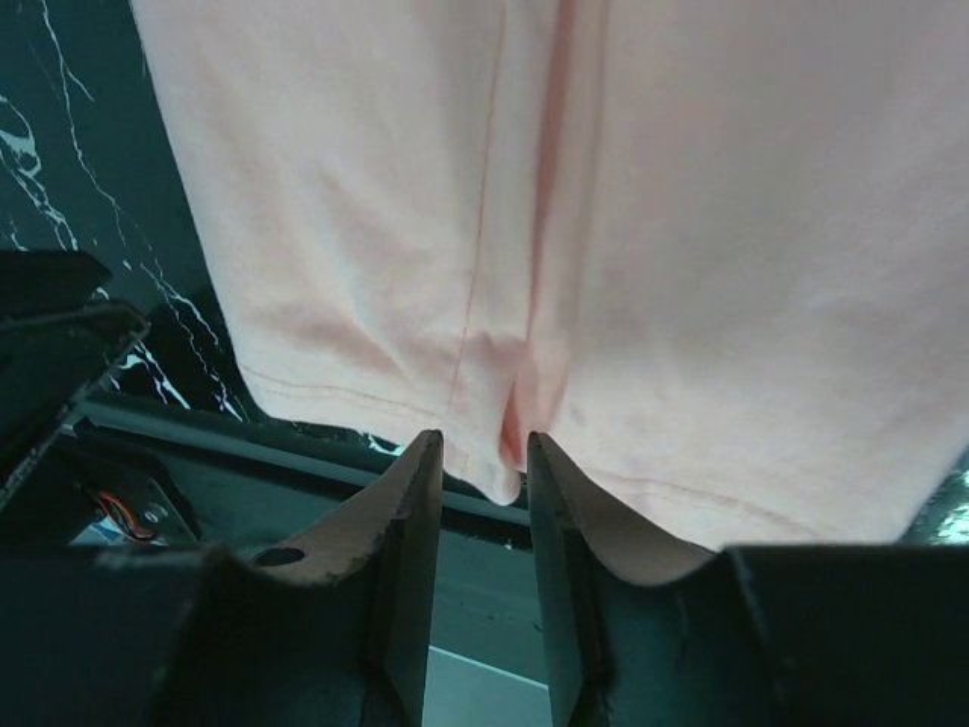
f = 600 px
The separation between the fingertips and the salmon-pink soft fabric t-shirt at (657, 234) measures 2.7 in.
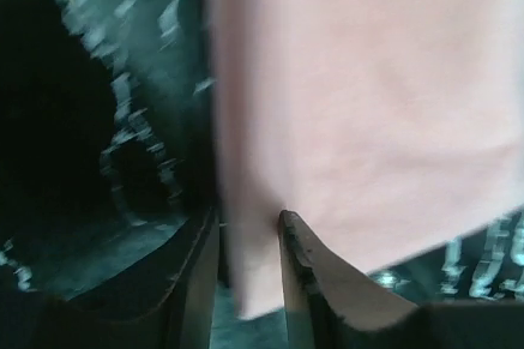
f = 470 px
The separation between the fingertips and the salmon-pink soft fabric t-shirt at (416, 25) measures 3.4 in.
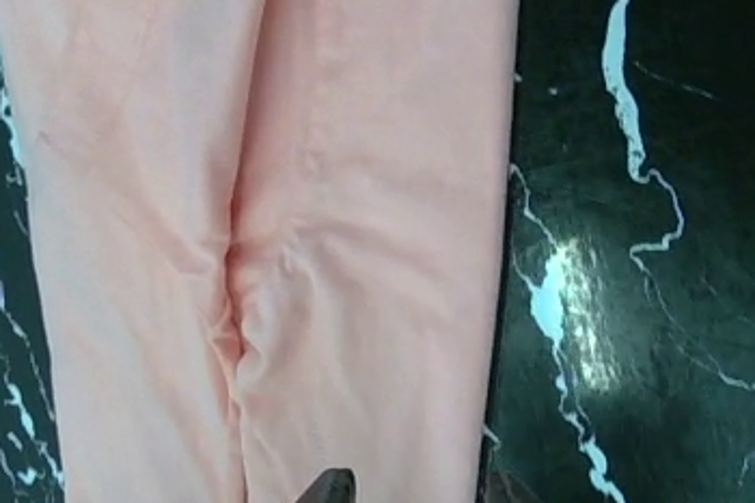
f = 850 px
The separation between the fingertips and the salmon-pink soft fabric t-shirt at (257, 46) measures 7.7 in.
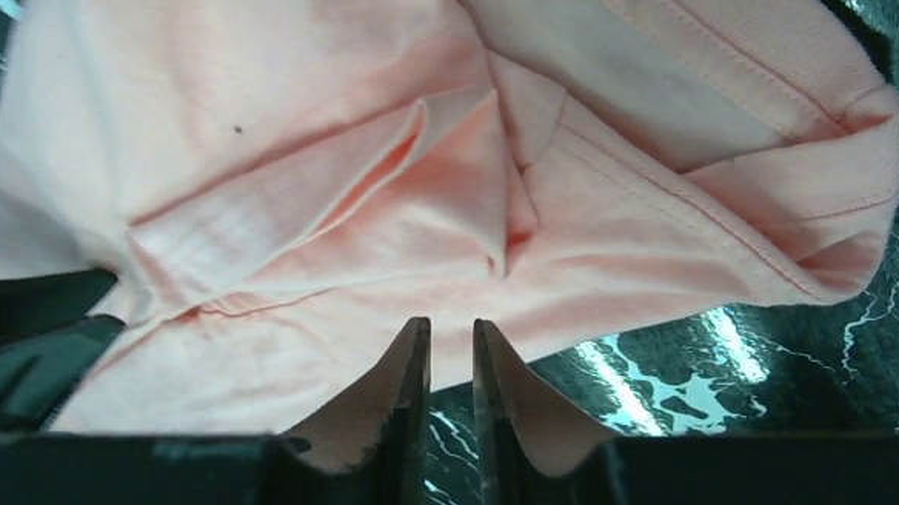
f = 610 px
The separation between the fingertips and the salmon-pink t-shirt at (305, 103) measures 3.2 in.
